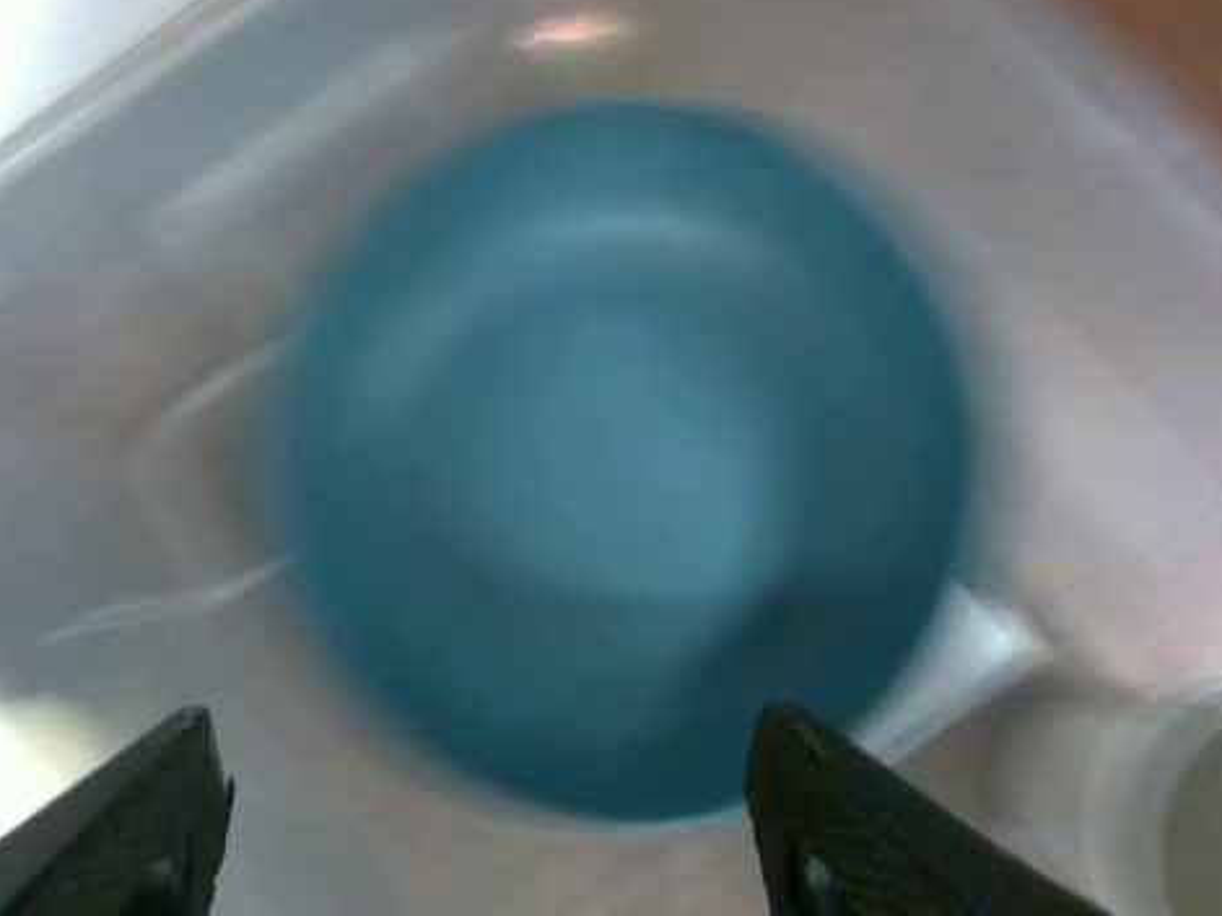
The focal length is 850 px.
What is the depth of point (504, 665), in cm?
25.9
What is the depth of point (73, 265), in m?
0.36
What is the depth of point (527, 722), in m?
0.25
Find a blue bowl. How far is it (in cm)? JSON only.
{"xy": [623, 489], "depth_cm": 26.7}
